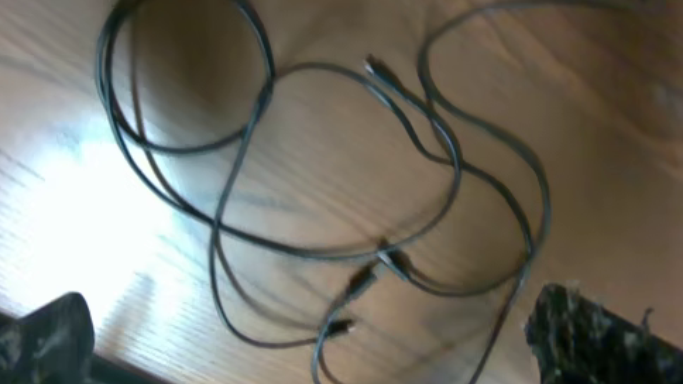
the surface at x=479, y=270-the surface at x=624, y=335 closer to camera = the surface at x=624, y=335
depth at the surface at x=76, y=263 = 35.2cm
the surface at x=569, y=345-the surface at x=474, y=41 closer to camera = the surface at x=569, y=345
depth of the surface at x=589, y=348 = 8.3cm
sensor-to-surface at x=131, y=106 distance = 32.0cm
